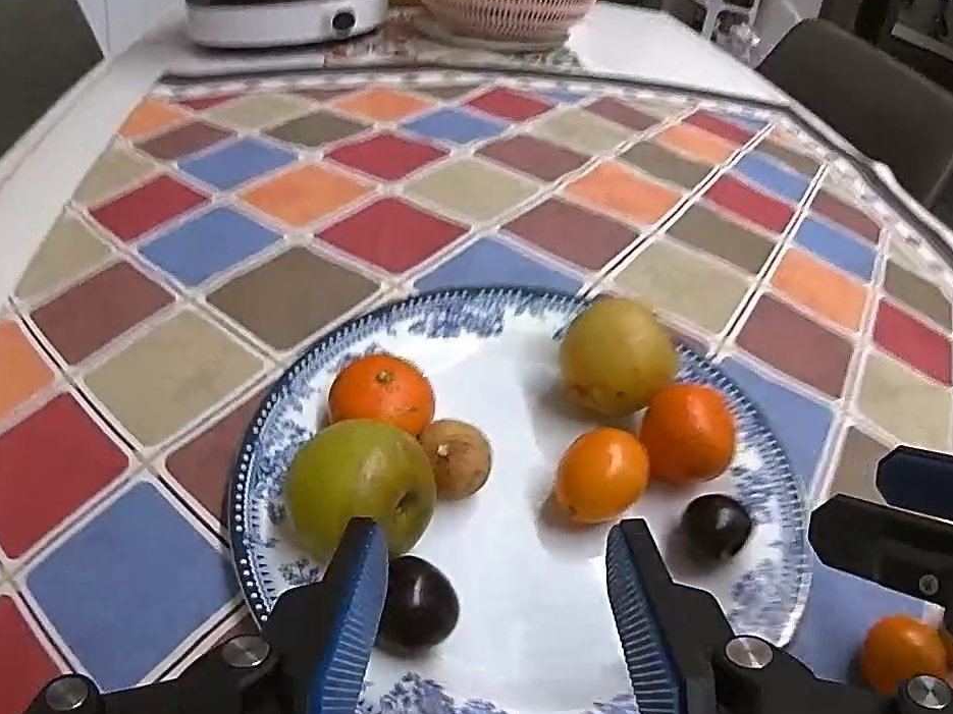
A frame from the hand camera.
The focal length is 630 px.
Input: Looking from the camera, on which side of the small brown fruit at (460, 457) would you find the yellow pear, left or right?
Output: Right.
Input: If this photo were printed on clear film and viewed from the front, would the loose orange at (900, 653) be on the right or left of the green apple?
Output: Right.
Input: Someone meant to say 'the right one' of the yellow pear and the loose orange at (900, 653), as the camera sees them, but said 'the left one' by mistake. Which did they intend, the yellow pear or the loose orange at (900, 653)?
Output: The loose orange.
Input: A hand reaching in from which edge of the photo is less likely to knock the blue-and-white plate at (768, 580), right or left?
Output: Left.
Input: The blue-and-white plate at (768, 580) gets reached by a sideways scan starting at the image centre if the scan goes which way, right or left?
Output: Right.
